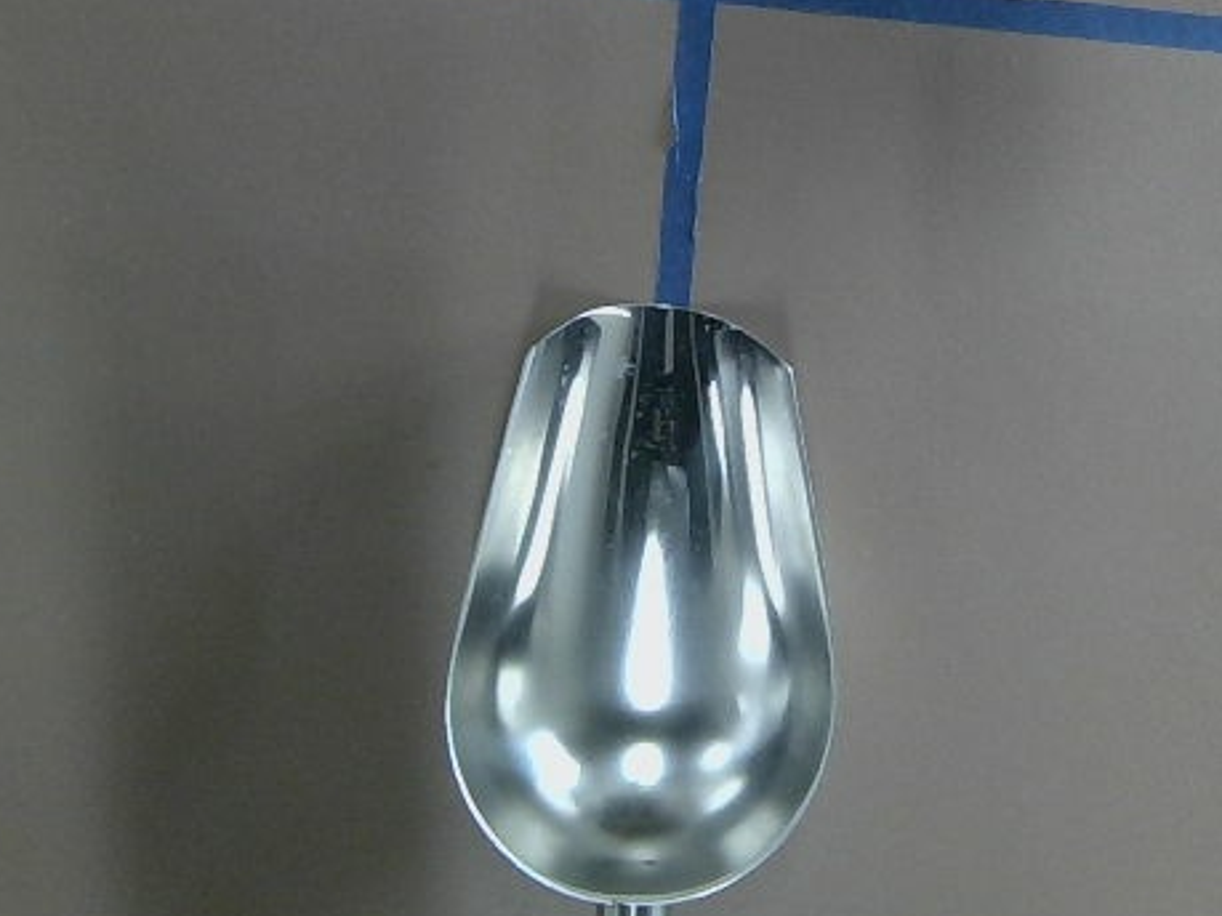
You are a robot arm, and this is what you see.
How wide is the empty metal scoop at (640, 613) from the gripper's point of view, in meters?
0.095 m
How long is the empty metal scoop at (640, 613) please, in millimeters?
154 mm
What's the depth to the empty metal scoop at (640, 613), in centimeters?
31.6 cm
